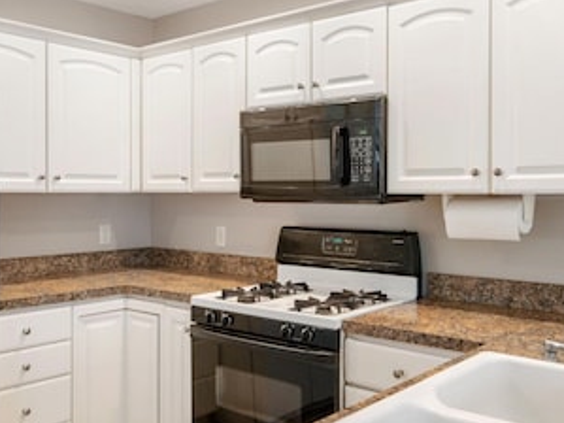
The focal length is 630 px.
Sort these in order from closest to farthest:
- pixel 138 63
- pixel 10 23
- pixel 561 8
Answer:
pixel 561 8 < pixel 10 23 < pixel 138 63

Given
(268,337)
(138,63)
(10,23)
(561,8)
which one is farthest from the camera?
(138,63)

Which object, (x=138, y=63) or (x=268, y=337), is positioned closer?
(x=268, y=337)

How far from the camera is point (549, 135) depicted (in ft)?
6.76

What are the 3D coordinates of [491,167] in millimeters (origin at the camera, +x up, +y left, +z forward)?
(157, -737, 2205)

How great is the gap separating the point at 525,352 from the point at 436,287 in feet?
3.10

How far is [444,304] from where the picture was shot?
253 cm

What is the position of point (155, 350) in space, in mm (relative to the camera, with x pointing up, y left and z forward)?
(-635, 579, 2877)

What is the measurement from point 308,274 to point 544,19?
59.2 inches

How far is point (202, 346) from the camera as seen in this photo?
8.65ft

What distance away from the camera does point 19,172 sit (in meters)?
2.93

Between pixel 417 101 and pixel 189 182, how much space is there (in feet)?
4.35

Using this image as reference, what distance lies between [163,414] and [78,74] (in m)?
1.72

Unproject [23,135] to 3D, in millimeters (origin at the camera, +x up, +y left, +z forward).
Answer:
(360, 1215, 2944)

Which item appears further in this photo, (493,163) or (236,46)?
(236,46)

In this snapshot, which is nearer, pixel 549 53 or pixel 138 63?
pixel 549 53

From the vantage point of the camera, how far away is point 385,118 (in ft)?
8.02

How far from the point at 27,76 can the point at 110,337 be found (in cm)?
129

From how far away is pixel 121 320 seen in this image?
301 centimetres

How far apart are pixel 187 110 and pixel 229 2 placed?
28.0 inches

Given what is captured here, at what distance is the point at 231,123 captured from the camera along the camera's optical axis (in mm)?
3017

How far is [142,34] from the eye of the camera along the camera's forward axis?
152 inches

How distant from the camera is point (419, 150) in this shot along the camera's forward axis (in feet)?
7.80
